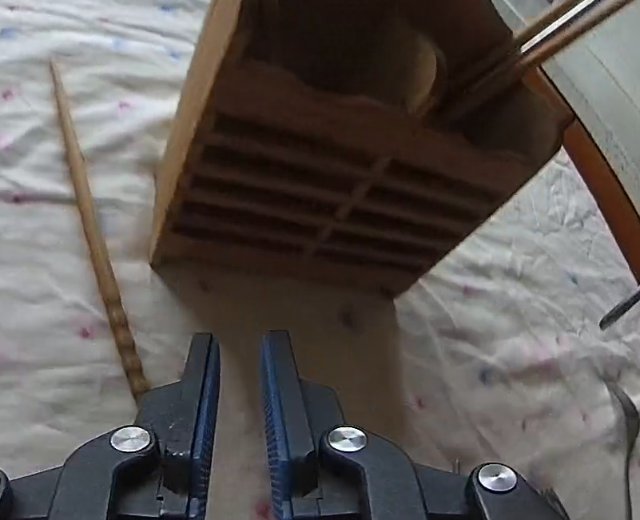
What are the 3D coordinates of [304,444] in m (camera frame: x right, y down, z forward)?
(-0.002, 0.032, 0.081)

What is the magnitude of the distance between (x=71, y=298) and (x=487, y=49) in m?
0.223

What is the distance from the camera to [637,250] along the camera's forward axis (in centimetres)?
52.6

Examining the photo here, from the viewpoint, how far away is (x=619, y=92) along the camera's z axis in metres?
0.779

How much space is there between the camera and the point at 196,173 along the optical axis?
17.6 cm

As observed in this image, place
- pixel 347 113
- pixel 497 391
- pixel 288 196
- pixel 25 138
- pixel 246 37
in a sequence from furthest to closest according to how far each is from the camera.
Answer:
1. pixel 497 391
2. pixel 25 138
3. pixel 288 196
4. pixel 347 113
5. pixel 246 37

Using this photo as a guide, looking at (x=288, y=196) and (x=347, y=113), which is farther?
(x=288, y=196)

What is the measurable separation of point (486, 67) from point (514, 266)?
0.188 metres

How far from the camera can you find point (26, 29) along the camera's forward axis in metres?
0.259

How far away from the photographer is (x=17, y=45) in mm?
248

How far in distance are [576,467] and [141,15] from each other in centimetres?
45.2

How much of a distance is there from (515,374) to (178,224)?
0.232 metres

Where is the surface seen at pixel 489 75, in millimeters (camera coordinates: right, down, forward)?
(84, -85, 214)

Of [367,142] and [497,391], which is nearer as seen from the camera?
[367,142]

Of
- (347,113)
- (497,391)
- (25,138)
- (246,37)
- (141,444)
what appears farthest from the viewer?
(497,391)

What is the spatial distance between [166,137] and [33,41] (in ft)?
0.387

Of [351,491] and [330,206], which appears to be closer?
[351,491]

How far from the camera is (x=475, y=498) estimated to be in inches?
2.72

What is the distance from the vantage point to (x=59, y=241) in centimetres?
20.2

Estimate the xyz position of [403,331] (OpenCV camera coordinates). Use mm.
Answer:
(47, 40, 273)

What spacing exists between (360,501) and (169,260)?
174 millimetres

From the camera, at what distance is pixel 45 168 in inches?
8.53

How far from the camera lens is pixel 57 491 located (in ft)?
0.191
